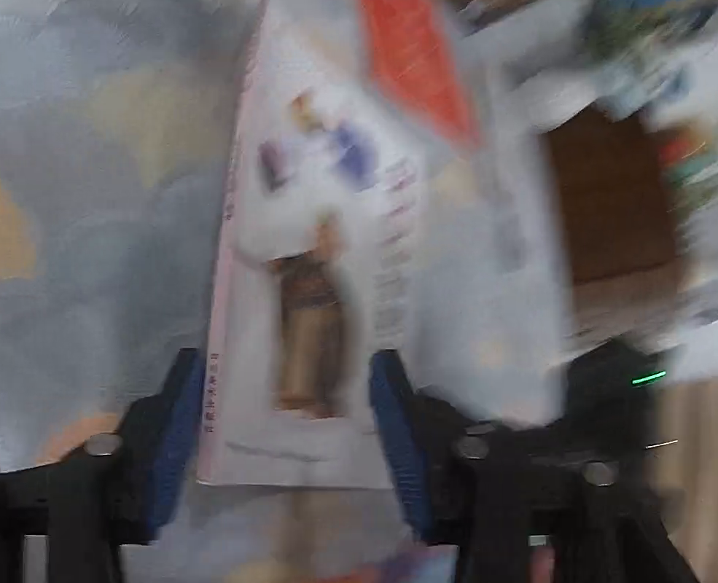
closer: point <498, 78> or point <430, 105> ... point <430, 105>
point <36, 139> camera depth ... 10.8 centimeters
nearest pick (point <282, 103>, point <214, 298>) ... point <214, 298>
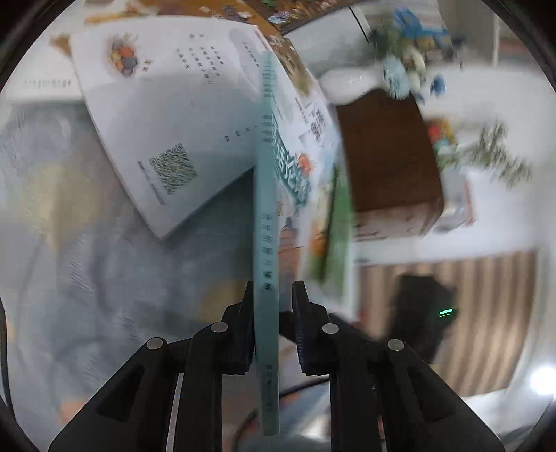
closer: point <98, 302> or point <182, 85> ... point <98, 302>
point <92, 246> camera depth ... 8.0 centimeters
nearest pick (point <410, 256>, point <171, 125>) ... point <171, 125>
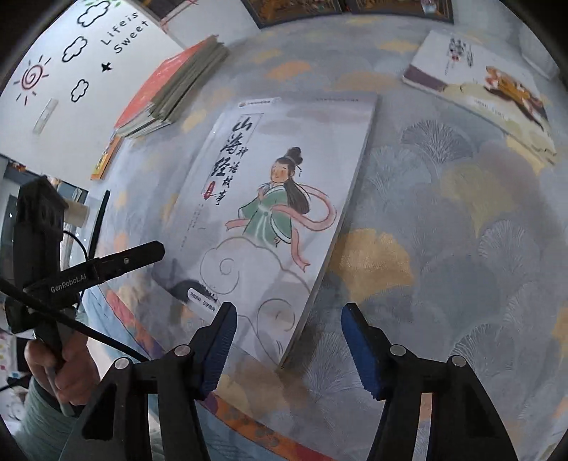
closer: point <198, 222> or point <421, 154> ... point <421, 154>
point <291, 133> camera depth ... 16.5 centimeters
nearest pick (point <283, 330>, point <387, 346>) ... point <387, 346>
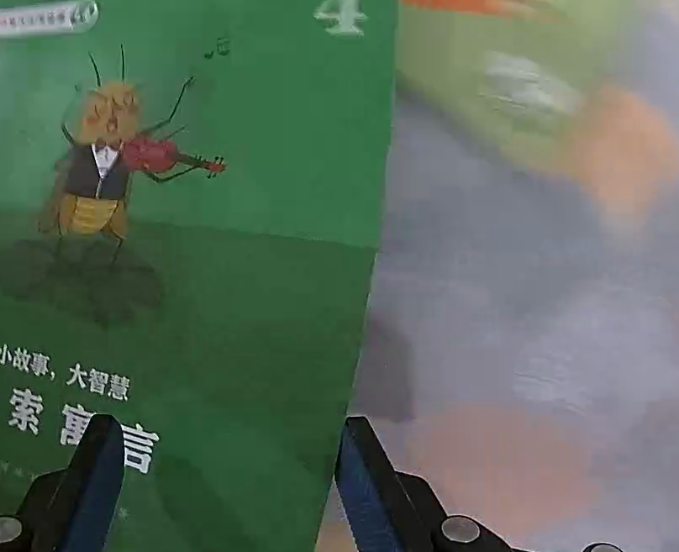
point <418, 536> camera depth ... 7.5 centimeters
